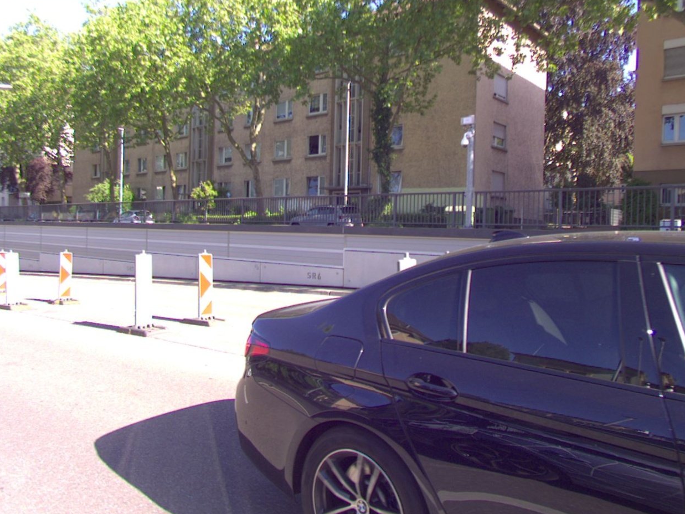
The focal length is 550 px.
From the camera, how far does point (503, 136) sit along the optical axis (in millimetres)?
32414

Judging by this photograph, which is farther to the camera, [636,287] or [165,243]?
[165,243]

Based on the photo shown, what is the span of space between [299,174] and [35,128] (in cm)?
2544

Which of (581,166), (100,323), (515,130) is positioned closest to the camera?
(100,323)

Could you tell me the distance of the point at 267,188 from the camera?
40.4 metres

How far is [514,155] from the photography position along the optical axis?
33.5 metres

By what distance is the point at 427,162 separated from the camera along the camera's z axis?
3144 centimetres

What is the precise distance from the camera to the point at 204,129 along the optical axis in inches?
1772

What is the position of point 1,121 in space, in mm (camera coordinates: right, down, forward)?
(-31194, -12101, 49637)

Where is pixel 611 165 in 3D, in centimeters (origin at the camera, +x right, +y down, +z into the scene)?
(1982, -662, 4070)

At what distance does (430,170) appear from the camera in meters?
31.3

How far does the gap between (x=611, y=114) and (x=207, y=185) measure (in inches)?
1228

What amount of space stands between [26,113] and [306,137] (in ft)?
75.8

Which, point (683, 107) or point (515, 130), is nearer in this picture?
point (683, 107)

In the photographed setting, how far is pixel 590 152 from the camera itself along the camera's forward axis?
4015 cm

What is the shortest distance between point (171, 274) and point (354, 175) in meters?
14.7

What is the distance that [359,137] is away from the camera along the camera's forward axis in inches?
1480

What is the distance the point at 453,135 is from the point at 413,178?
3.41 metres

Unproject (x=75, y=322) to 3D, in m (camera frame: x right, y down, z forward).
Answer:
(-4.89, 1.16, 10.14)

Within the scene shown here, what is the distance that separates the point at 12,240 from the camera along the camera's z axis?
35.9 m

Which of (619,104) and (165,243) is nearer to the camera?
(165,243)

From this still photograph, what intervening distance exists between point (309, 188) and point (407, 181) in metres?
8.24

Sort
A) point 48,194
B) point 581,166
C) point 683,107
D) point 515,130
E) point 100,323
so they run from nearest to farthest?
point 100,323 → point 683,107 → point 515,130 → point 581,166 → point 48,194
